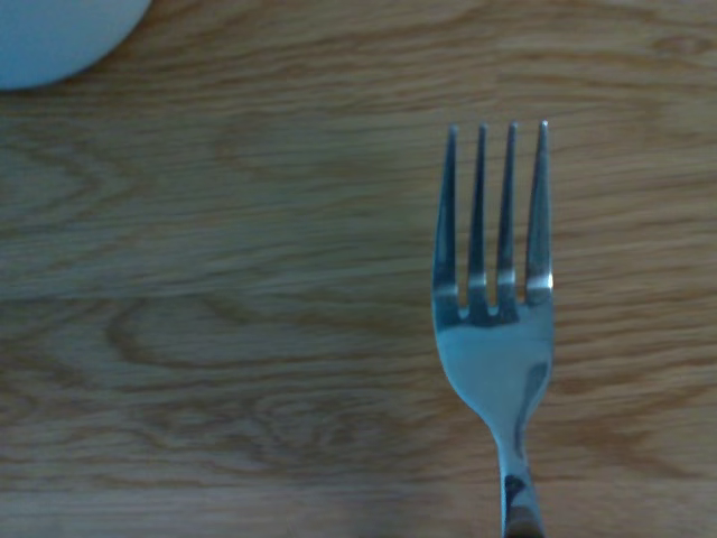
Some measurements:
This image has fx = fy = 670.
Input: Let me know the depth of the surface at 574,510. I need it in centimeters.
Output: 17
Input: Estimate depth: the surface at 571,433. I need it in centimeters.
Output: 18
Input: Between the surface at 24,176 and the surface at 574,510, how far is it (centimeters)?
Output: 17
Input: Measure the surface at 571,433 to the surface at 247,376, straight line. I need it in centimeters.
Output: 9
